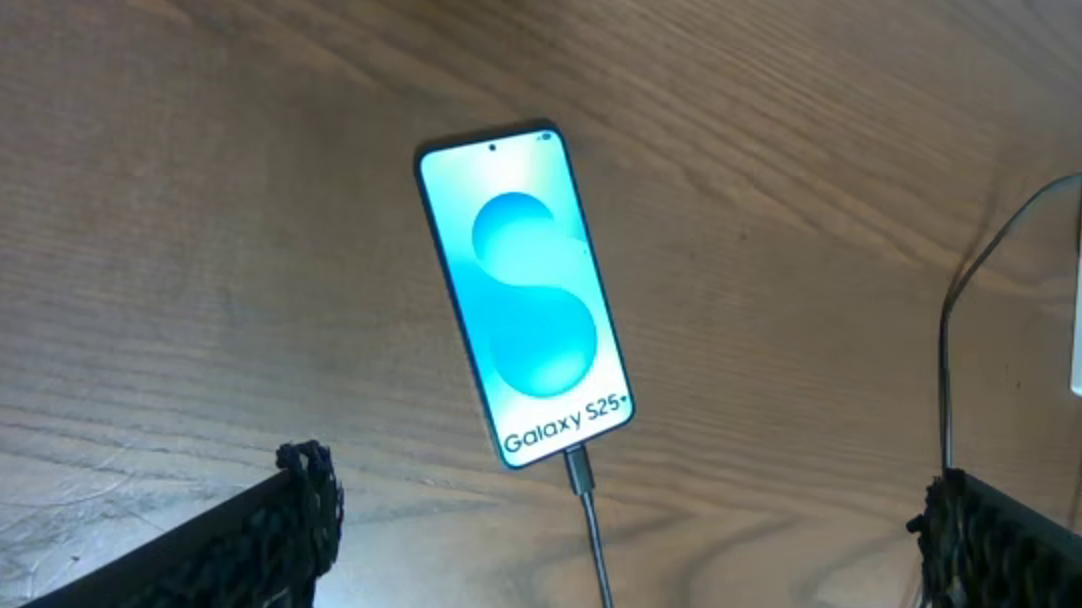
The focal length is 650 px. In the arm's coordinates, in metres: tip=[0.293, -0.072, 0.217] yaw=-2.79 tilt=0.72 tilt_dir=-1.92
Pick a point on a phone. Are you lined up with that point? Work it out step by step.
Phone: at (495, 173)
Spot straight below the gripper: (383, 386)
Error right in the image ≈ 0.045 m
Error up in the image ≈ 0.101 m
Image right, in the arm's axes = (cos(yaw), sin(yaw)) = (cos(-2.79), sin(-2.79)) = (-0.939, -0.344)
Image up, in the arm's axes = (-sin(yaw), cos(yaw)) = (0.344, -0.939)
Move = error right * image right + error up * image up = 0.045 * (-0.939, -0.344) + 0.101 * (0.344, -0.939) = (-0.008, -0.110) m
Goal = tip + move = (0.293, -0.072) + (-0.008, -0.110) = (0.285, -0.182) m
Length of the move = sqrt((-0.008)^2 + (-0.110)^2) = 0.110 m
Lined up (within 0.02 m)? 0.110 >= 0.02, so no
